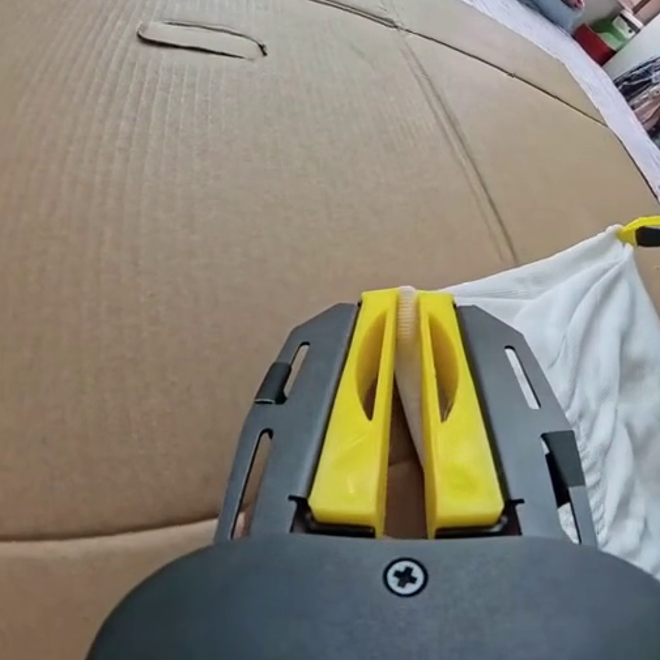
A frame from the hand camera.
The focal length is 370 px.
1. Between the spot at pixel column 577, row 60 and the spot at pixel column 73, row 344, which is nearer the lens? Reply in plain English.
The spot at pixel column 73, row 344.
2. Can you measure the spot at pixel column 188, row 505 to the spot at pixel column 120, row 228? Reply in plain English.
My estimate is 17.4 cm.
3. Tell me if the spot at pixel column 177, row 330 is beyond 10 cm from the camera.
yes
4. Depth of the spot at pixel column 170, row 386 from the viewer? Reply in plain English.
It's about 20.5 cm away.
5. Let me know the depth of the spot at pixel column 120, row 228. Reply in plain English.
Close to 22.1 cm.
